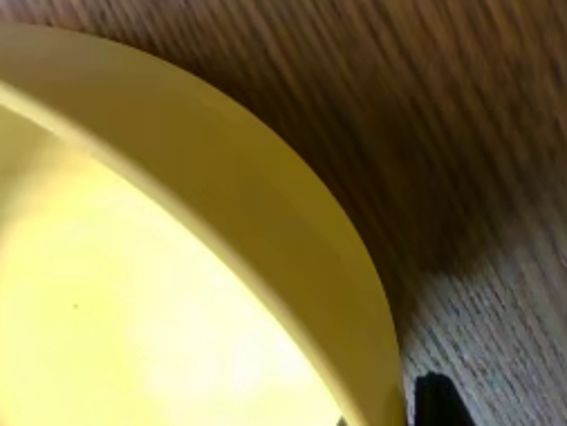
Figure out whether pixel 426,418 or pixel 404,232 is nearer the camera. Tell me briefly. Pixel 426,418.
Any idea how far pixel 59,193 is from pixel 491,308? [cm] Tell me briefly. ~6.6cm
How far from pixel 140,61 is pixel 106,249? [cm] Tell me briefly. Roughly 3.4cm in a straight line.
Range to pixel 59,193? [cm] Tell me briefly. 11.5cm, roughly.
